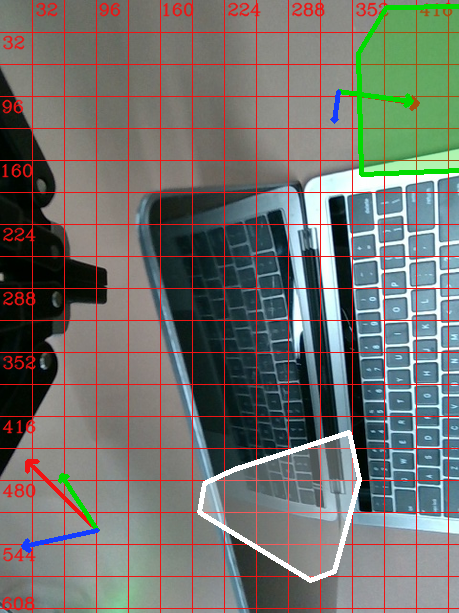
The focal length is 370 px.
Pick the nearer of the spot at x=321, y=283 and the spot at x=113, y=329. the spot at x=321, y=283
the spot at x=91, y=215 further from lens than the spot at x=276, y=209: yes
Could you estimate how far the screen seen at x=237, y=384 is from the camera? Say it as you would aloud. six inches
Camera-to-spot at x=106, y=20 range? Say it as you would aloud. ten inches
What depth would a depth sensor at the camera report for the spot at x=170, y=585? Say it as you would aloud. eighteen inches
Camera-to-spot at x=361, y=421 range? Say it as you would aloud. twelve inches
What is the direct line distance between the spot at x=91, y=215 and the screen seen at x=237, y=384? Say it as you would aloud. nine inches
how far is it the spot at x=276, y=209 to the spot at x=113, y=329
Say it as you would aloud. eight inches
